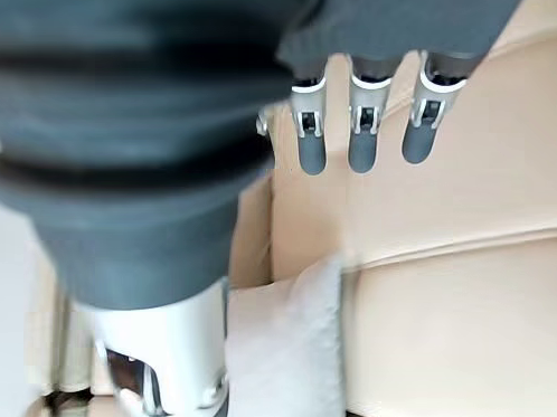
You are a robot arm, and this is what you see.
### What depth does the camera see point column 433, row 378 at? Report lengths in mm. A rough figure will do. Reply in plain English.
About 359 millimetres.

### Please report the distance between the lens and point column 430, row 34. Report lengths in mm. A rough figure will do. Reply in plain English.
Roughly 74 millimetres.

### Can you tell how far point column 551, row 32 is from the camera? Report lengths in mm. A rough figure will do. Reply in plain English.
That's 348 millimetres.

